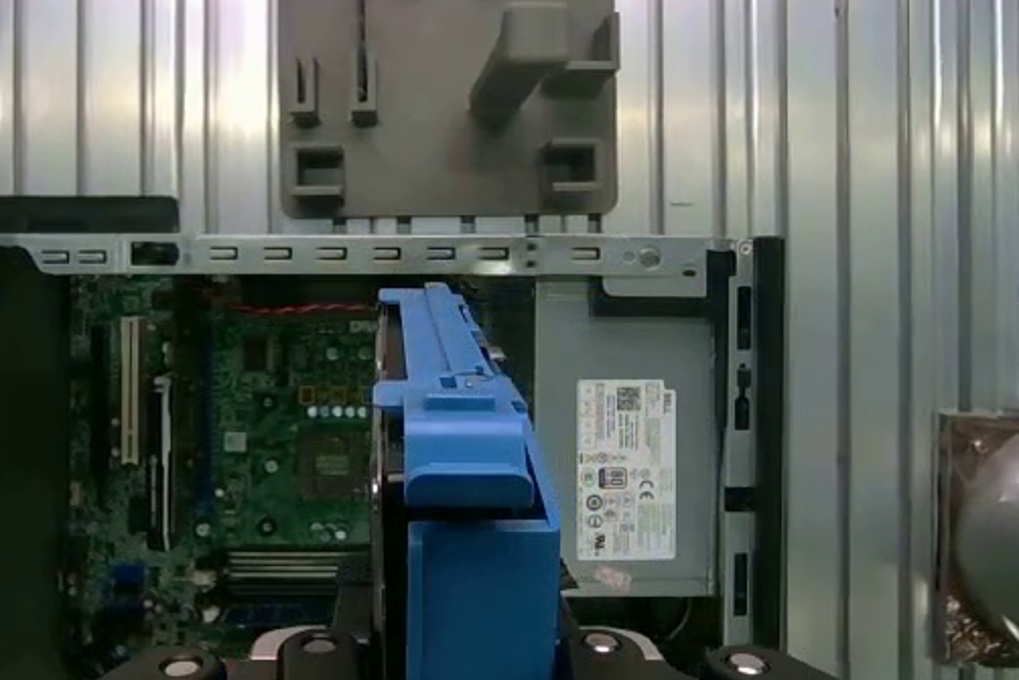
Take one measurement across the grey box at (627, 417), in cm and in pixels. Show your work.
Real size ≈ 11.9 cm
Endpoints: (627, 317), (627, 593)
Size in pixels = 593 - 317 = 276 px
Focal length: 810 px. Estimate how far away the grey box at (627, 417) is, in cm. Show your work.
Distance = focal length · real size / size in pixels = 810 · 11.9 / 276 = 34.9 cm
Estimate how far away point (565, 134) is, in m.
0.50
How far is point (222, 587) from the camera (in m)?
0.47
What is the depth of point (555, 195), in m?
0.46
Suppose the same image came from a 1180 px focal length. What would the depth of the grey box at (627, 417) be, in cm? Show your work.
Distance = focal length · real size / size in pixels = 1180 · 11.9 / 276 = 50.9 cm
